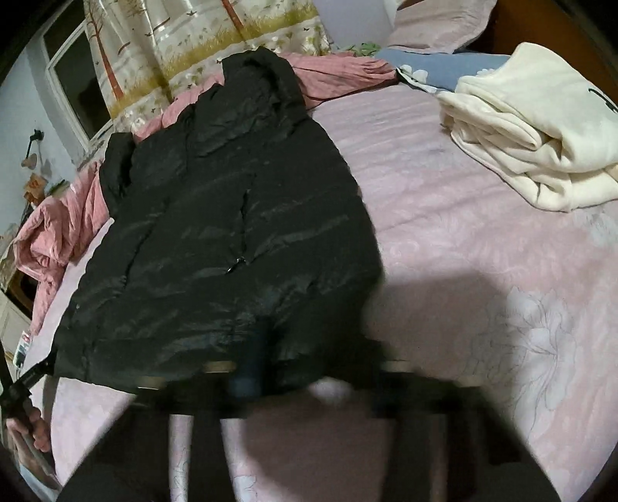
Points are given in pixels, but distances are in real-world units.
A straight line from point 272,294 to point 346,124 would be 12.5 inches long.
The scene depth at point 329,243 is 5.9 inches.
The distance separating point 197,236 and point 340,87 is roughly 18.2 inches.
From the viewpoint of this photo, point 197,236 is 8.7 inches away.
